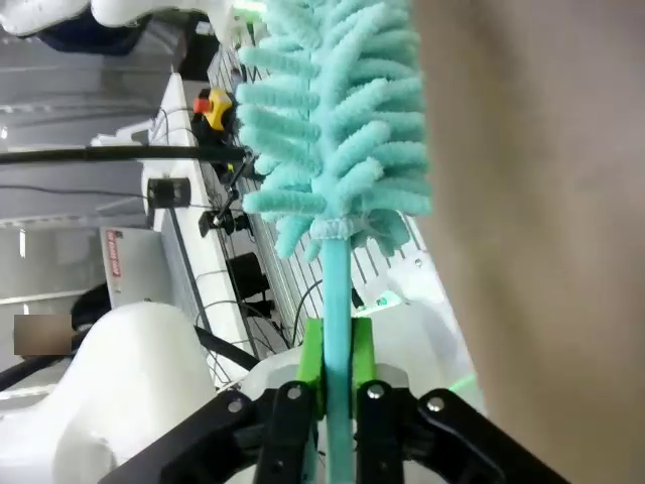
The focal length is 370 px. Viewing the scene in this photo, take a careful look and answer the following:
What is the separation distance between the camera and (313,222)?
116 millimetres

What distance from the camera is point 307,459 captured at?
0.08 meters

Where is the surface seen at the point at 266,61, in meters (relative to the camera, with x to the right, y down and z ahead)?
(-0.019, -0.063, 0.111)

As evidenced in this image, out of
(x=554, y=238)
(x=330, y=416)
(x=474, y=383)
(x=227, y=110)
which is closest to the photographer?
(x=330, y=416)

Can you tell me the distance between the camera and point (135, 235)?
101.1 cm

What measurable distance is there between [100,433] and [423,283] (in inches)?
16.24

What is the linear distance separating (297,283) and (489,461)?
0.67 meters

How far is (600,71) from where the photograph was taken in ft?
0.56

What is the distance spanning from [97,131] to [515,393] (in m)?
3.99

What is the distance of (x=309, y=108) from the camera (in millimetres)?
113

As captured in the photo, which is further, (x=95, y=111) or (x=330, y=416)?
(x=95, y=111)

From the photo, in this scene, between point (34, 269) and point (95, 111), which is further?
point (95, 111)

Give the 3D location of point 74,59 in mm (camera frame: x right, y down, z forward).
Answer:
(-2835, -2146, 3053)

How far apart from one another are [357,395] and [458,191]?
0.718 feet

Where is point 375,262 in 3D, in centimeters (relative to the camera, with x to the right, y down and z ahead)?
(7.9, 2.1, 54.9)

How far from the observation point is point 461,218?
0.907 feet

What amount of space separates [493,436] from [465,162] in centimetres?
23.4

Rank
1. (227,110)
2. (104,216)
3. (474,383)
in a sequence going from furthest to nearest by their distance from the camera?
(104,216) → (227,110) → (474,383)

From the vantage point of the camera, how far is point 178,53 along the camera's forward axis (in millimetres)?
1965

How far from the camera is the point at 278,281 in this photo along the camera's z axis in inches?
30.81

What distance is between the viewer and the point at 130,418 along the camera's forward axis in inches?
9.26

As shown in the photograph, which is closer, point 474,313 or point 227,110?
point 474,313

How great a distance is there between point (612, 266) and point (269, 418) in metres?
0.22
